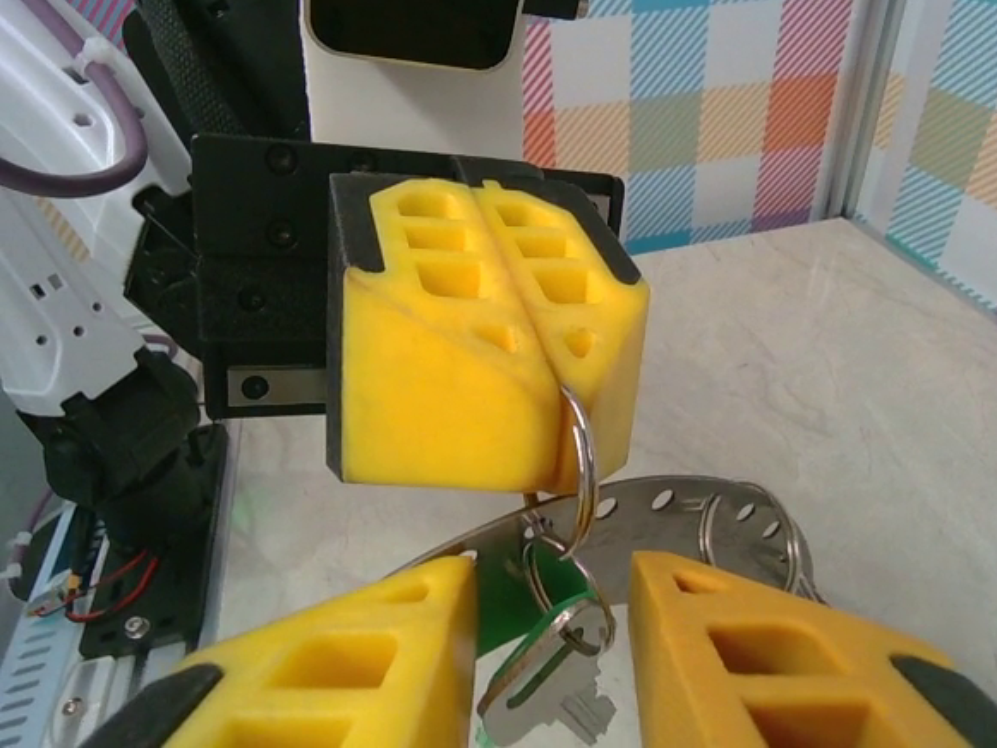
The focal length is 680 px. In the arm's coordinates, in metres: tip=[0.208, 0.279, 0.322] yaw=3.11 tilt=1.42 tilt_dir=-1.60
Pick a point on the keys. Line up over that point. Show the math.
Keys: pixel (546, 680)
Going straight down, the gripper lands at: (552, 611)
Error right in the picture ≈ -0.002 m
Error up in the picture ≈ -0.004 m
Picture right, in the arm's axes = (cos(yaw), sin(yaw)) = (cos(3.11), sin(3.11)) = (-1.000, 0.032)
Picture up, in the arm's axes = (-sin(yaw), cos(yaw)) = (-0.032, -1.000)
Move = error right × picture right + error up × picture up = -0.002 × (-1.000, 0.032) + (-0.004) × (-0.032, -1.000) = (0.002, 0.004) m
New position = tip + move = (0.208, 0.279) + (0.002, 0.004) = (0.210, 0.283) m
Distance to move = √(0.002² + 0.004²) = 0.004 m
Lined up before the move (within 0.02 m)? 0.004 < 0.02, so yes
